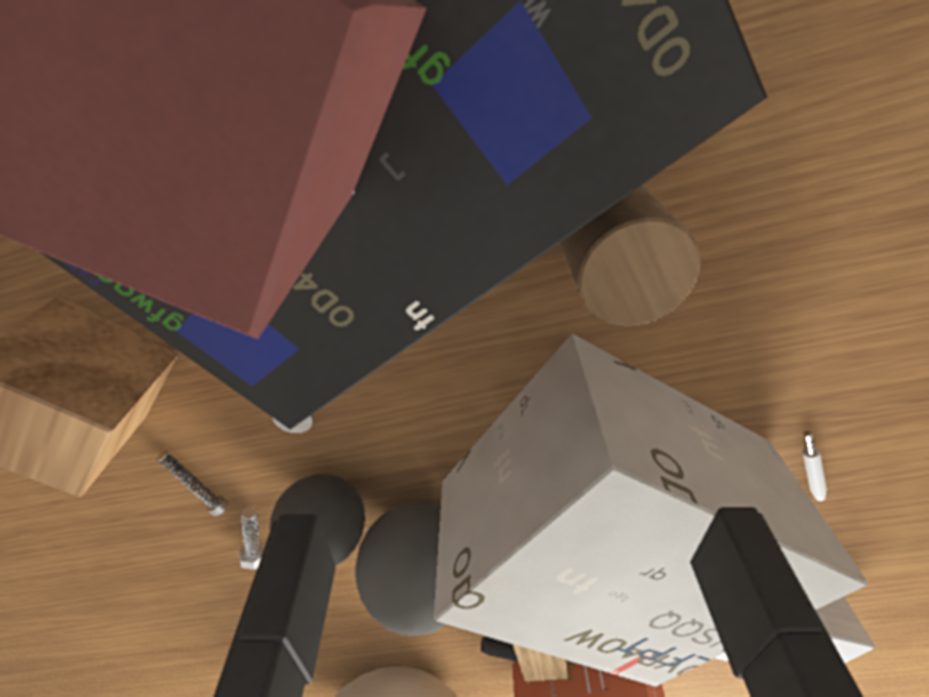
- the box at x=613, y=520 sideways distance from gripper (centimeters; count right as positive): +3.4
- the cylinder sideways distance from gripper (centimeters; count right as positive): +3.3
- the ball at x=401, y=568 sideways distance from gripper (centimeters; positive means right): -3.9
- the block at x=192, y=137 sideways distance from gripper (centimeters; count right as positive): -3.2
- the bolt at x=193, y=484 sideways distance from gripper (centimeters; use signs: + is right): -14.6
- the ball at x=330, y=508 sideways distance from gripper (centimeters; use signs: + is right): -7.1
- range to the ball at x=330, y=508 (centimeters): 21.1
- the block at x=73, y=392 lateral side relative to the gripper: left
